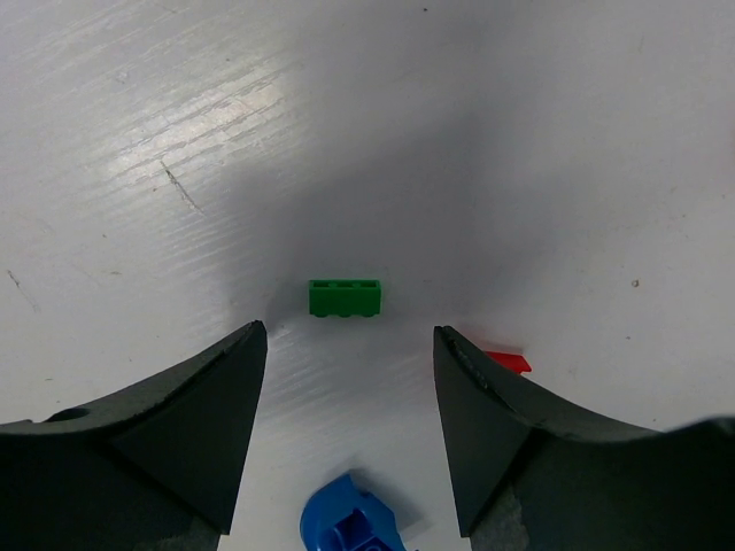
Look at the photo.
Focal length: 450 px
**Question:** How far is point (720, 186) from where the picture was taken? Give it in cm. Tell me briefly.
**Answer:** The distance from the camera to point (720, 186) is 15.1 centimetres.

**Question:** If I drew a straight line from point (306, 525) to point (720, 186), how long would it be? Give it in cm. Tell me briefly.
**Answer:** The vector from point (306, 525) to point (720, 186) has a length of 20.3 centimetres.

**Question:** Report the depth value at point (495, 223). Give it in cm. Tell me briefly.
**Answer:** Point (495, 223) is at a depth of 15.0 centimetres.

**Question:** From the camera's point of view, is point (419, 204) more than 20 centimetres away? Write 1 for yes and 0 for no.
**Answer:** 0

